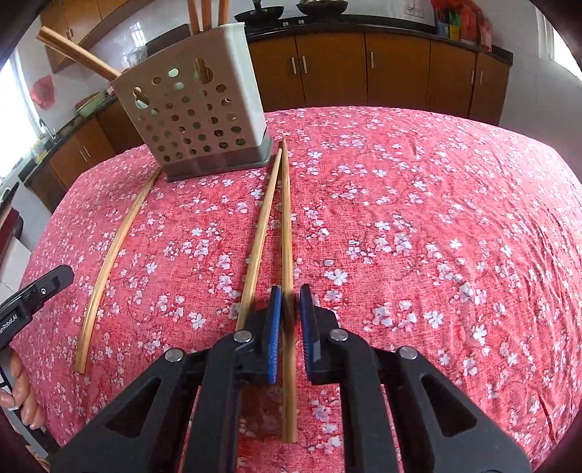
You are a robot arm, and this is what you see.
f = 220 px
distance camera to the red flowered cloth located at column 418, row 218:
5.9 in
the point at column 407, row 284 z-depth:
4.8 in
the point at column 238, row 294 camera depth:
5.4 in
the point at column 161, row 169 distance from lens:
10.2 in
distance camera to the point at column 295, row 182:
7.6 in
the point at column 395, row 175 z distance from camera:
7.2 in
